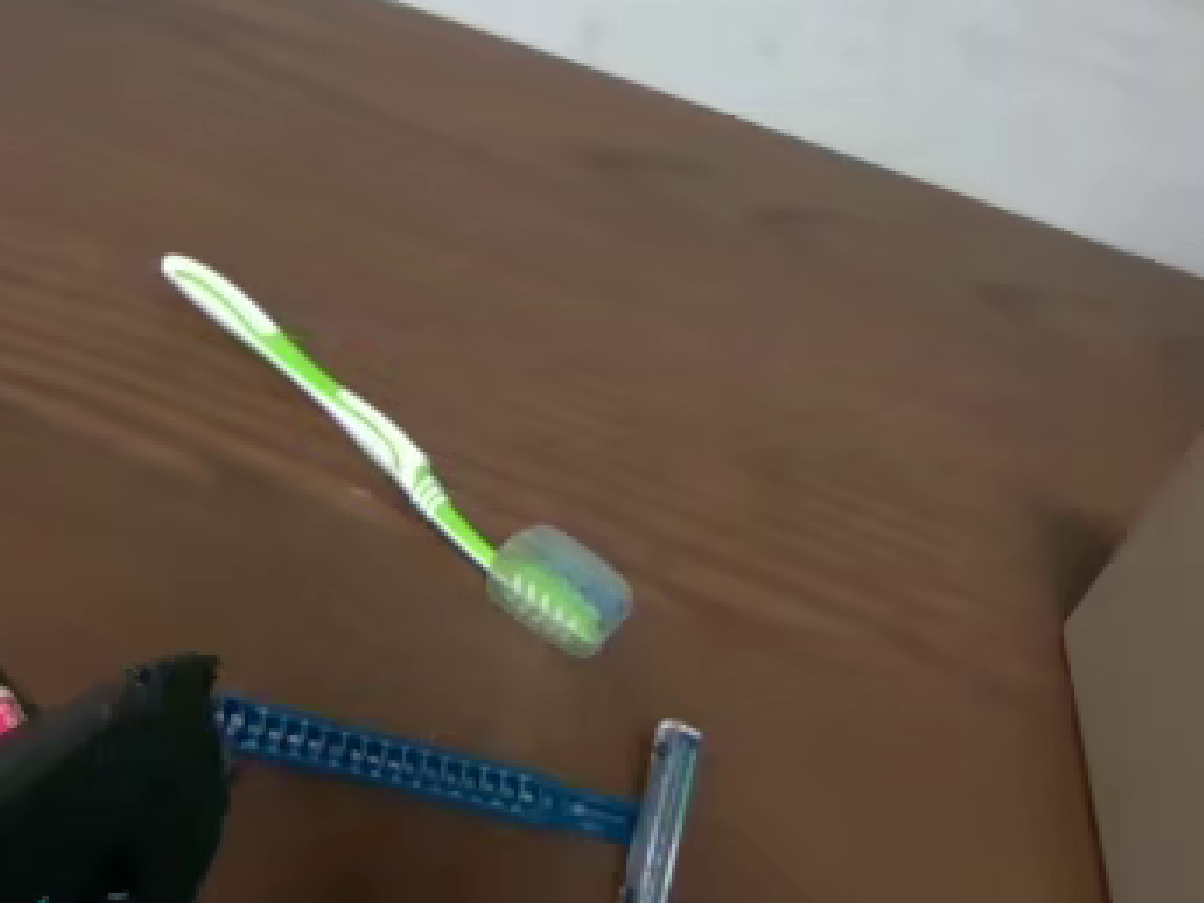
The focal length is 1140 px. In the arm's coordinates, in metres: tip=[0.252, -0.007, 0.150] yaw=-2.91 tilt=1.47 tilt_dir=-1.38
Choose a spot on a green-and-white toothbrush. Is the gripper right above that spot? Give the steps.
Green-and-white toothbrush: pixel (551, 579)
Where the gripper would land: below the picture
Error right in the picture ≈ 0.002 m
Error up in the picture ≈ 0.149 m
Picture right, in the arm's axes = (cos(yaw), sin(yaw)) = (cos(-2.91), sin(-2.91)) = (-0.973, -0.230)
Picture up, in the arm's axes = (-sin(yaw), cos(yaw)) = (0.230, -0.973)
Move = error right × picture right + error up × picture up = 0.002 × (-0.973, -0.230) + 0.149 × (0.230, -0.973) = (0.032, -0.145) m
Target = tip + move = (0.252, -0.007) + (0.032, -0.145) = (0.284, -0.152) m
Distance to move = √(0.032² + (-0.145)²) = 0.148 m
Lined up (within 0.02 m)? 0.148 ≥ 0.02, so no
